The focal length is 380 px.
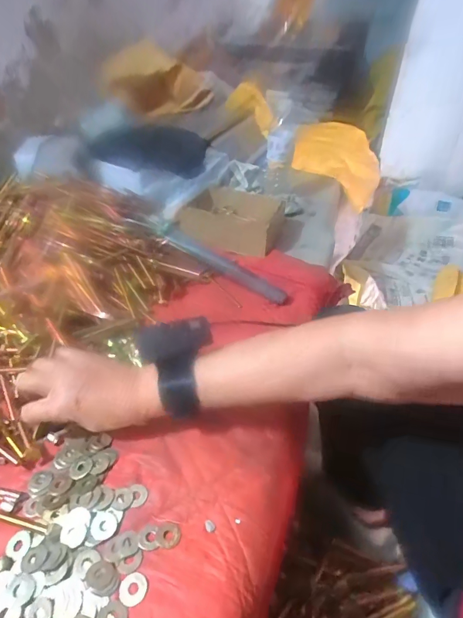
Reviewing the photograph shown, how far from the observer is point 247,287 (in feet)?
2.01

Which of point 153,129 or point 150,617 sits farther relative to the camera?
point 153,129

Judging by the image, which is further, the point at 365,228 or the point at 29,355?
the point at 365,228

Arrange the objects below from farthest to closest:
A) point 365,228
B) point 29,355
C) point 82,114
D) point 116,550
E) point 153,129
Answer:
point 365,228 > point 82,114 > point 153,129 > point 29,355 > point 116,550

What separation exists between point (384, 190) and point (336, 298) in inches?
48.77

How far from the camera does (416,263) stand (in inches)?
60.13

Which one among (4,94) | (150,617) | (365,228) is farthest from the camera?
(365,228)

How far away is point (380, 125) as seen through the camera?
2.26 m

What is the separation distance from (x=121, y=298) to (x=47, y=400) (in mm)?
242

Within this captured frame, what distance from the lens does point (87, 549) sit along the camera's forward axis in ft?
1.07

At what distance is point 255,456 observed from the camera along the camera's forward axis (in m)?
0.39

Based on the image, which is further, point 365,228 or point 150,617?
point 365,228

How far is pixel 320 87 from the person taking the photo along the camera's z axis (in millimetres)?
2019

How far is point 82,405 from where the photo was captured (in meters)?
0.37

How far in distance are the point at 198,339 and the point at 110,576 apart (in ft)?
0.68

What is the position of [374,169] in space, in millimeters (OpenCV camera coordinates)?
(470, -459, 1242)

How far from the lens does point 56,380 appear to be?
0.38m

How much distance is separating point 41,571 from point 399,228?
1.67 m

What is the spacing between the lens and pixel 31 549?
319 mm

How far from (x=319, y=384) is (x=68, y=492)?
0.26 metres

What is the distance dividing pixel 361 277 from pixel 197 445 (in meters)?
1.12

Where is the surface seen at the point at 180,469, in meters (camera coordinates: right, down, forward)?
(-0.051, 0.161, 0.379)

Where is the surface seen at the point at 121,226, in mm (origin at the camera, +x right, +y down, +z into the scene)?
(-180, -135, 618)
